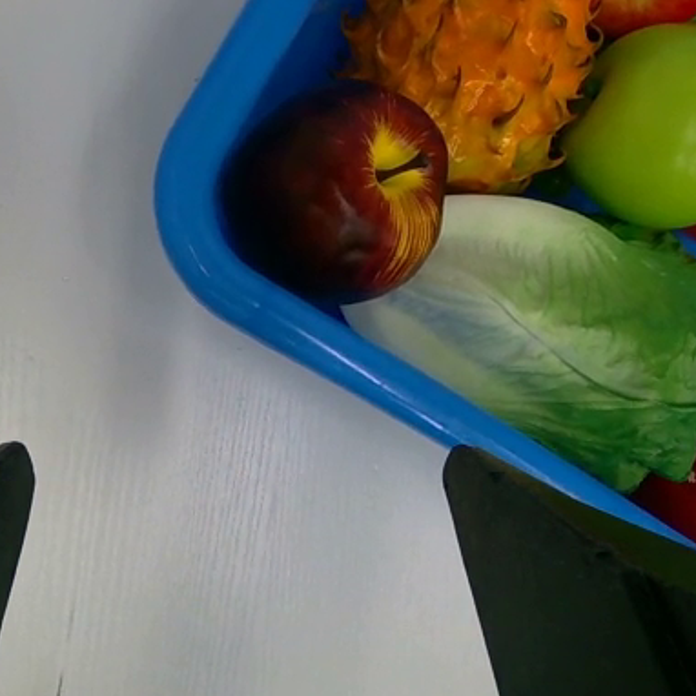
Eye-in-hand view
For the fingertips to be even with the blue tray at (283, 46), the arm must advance 13.8 centimetres.
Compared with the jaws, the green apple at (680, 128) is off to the right.
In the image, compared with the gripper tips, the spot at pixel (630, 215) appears higher.
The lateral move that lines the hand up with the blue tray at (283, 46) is 1.1 centimetres to the right.
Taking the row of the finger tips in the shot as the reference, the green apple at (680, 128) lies above it.
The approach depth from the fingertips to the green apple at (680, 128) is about 16.3 centimetres.
